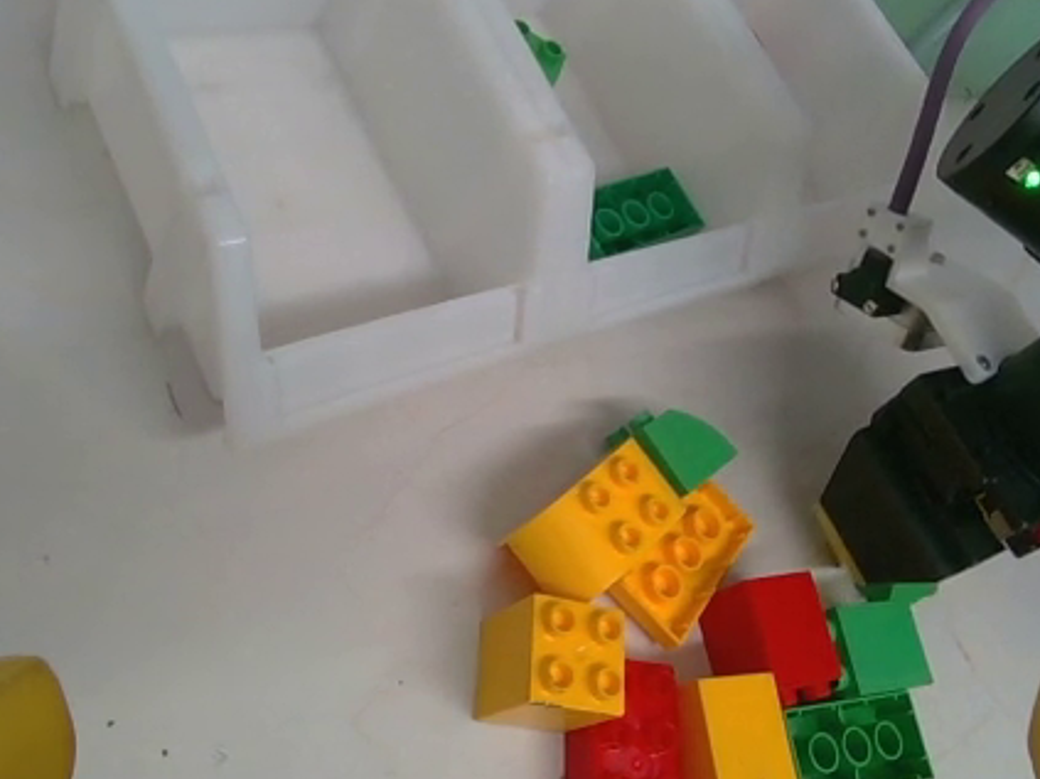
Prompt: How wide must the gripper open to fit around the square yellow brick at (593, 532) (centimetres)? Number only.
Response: 3.0

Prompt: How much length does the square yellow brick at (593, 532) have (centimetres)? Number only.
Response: 5.4

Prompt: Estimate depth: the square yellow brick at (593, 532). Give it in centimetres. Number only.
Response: 30.5

